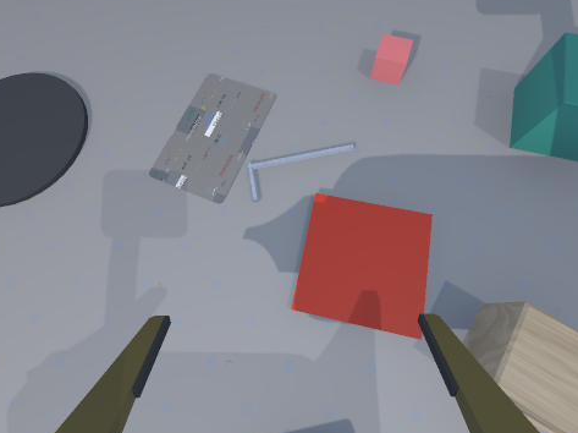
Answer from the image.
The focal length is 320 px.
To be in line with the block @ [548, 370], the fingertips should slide 4 in right.
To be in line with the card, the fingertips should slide 2 in left.
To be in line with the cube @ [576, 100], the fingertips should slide 5 in right.
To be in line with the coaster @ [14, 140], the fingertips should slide 7 in left.
